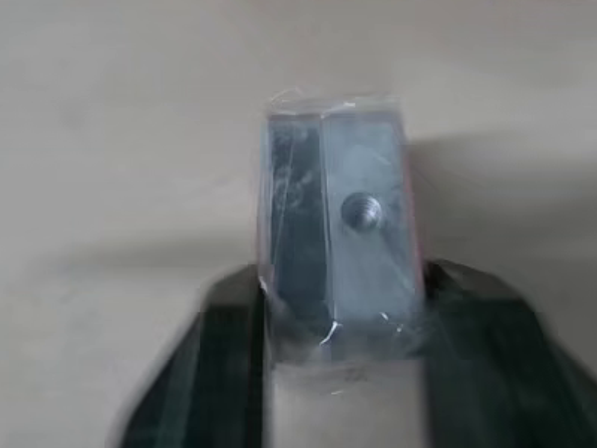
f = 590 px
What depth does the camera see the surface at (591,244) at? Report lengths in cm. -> 12.7 cm from the camera.
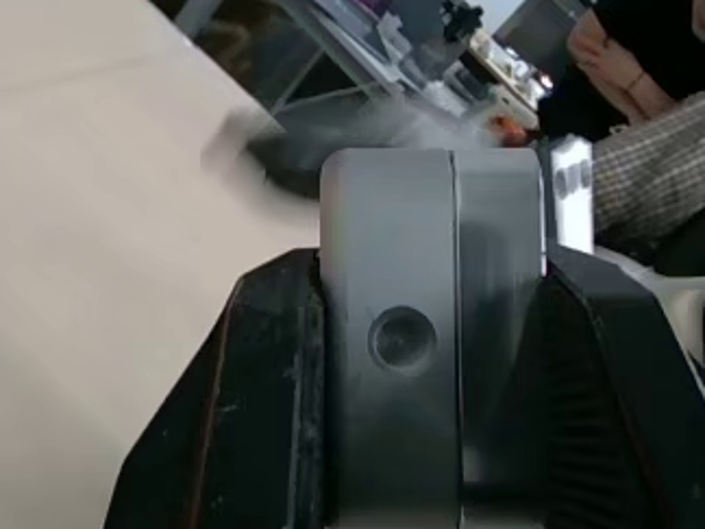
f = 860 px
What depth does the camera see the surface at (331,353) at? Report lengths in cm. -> 9.1 cm from the camera.
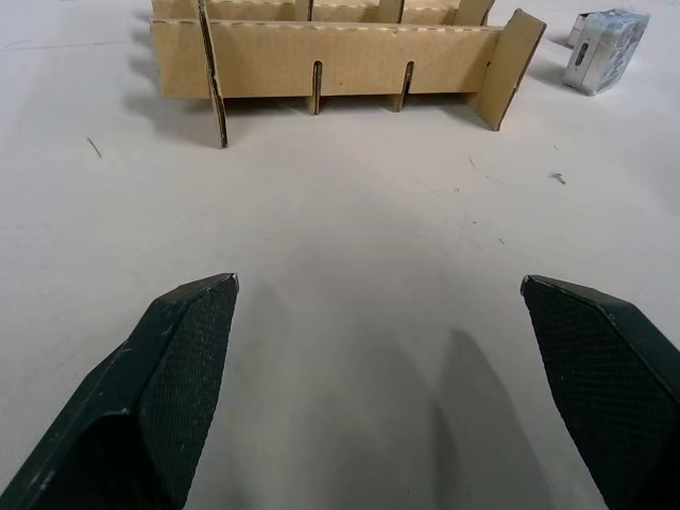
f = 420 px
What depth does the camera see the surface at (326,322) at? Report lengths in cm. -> 11.3 cm from the camera.
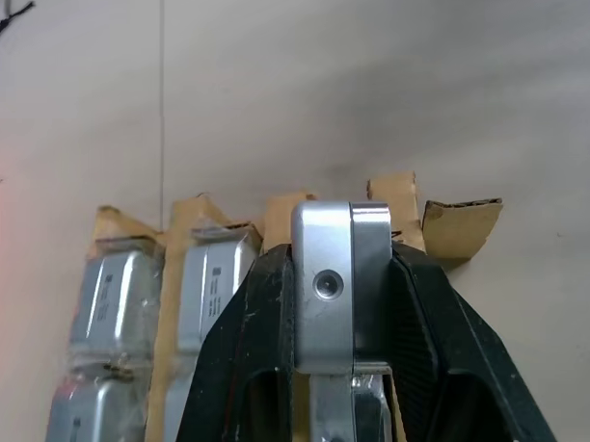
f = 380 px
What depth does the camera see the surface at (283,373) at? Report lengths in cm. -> 6.0 cm from the camera.
